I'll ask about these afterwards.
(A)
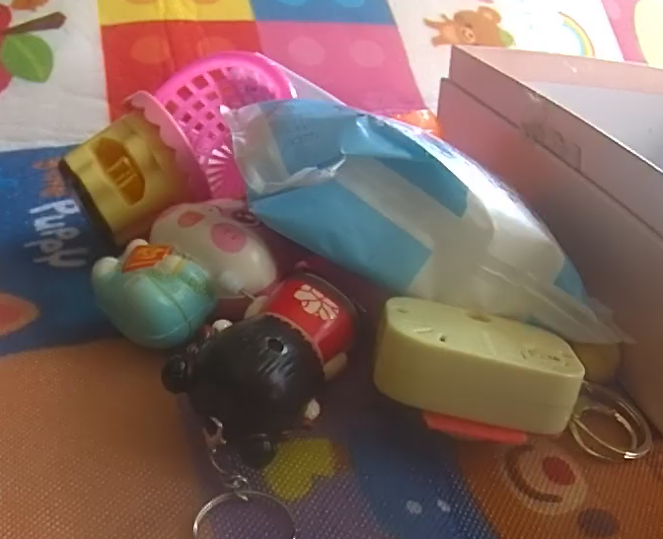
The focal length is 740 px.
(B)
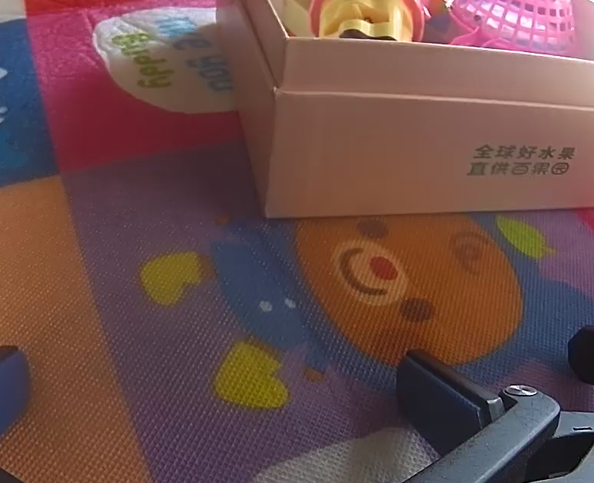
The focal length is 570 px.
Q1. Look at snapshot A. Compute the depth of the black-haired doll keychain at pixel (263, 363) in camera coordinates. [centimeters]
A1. about 17.9 cm

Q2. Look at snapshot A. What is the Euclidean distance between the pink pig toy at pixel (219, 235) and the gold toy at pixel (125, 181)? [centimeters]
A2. about 6.8 cm

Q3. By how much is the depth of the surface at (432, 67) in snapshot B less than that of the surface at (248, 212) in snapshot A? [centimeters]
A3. 5.2 cm

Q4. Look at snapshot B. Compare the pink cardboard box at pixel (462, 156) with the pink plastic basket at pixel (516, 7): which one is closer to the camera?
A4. the pink cardboard box

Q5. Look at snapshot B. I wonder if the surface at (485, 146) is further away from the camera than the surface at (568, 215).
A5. no

